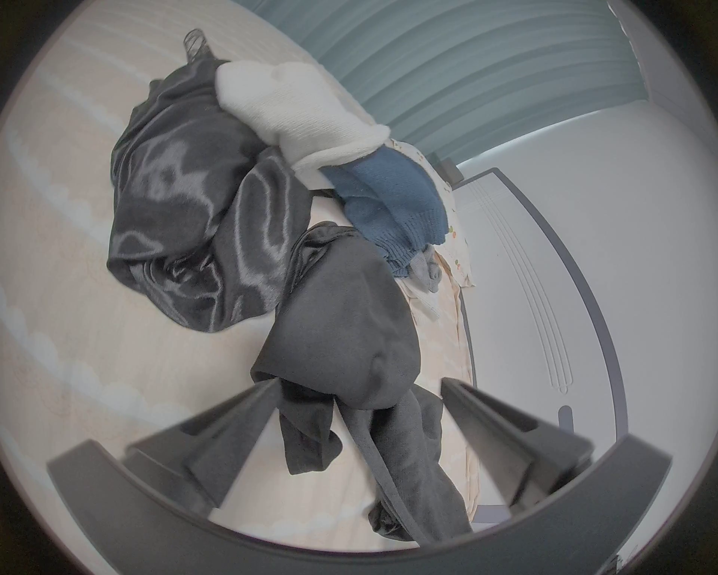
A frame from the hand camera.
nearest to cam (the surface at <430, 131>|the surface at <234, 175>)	the surface at <234, 175>
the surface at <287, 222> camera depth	4.4 inches
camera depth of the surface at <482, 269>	25.9 inches
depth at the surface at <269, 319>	5.4 inches
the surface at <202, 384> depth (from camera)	3.4 inches
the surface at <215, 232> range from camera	3.4 inches
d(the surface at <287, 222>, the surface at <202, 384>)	4.3 inches
